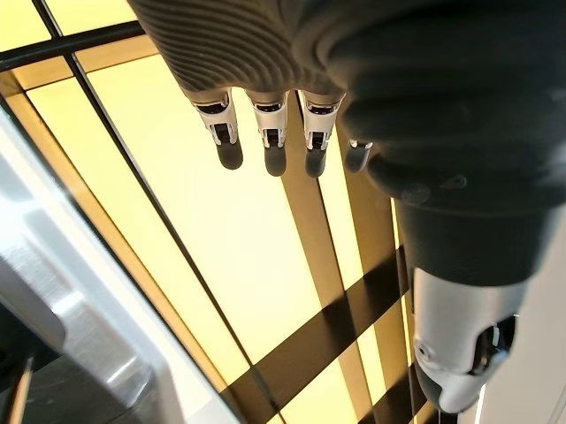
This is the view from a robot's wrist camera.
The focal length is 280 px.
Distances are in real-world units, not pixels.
distance between the spot at (72, 131) and the spot at (223, 90): 240mm.
the spot at (432, 79) or the spot at (72, 131) in front: The spot at (432, 79).
est. distance the spot at (128, 304) to the spot at (130, 76): 214mm.
the spot at (128, 304) farther than the spot at (491, 217) by: 173mm.
farther item, the spot at (223, 90) vs the spot at (518, 120): The spot at (223, 90).
the spot at (130, 76) depth value: 265mm.
